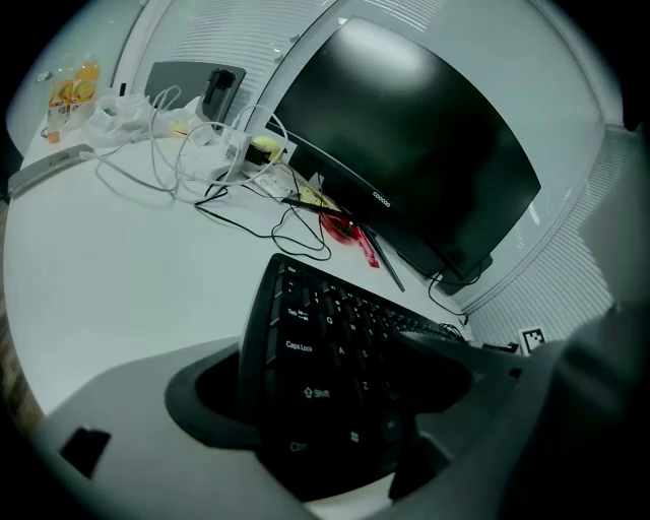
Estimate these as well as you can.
The spot at column 297, row 249 or the spot at column 366, row 158: which one is nearer the camera?
spot at column 297, row 249
Given the spot at column 310, row 165 and the spot at column 351, row 273, return the one closer to the camera.
spot at column 351, row 273
I'm trying to tell which is farther from the camera, the spot at column 377, row 279 or the spot at column 272, row 231.
spot at column 377, row 279
